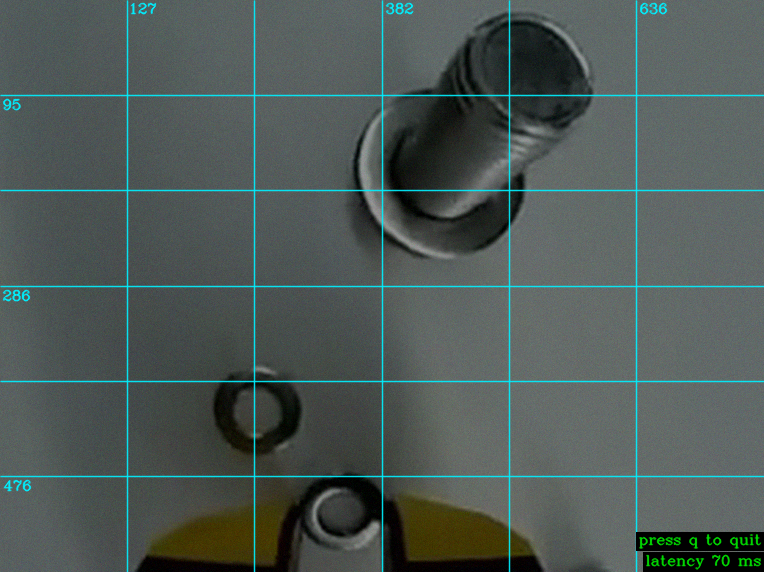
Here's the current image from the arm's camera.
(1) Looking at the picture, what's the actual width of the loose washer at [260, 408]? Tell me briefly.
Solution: 0.020 m or so.
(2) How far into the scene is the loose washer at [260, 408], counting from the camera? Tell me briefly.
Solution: About 0.124 m from the camera.
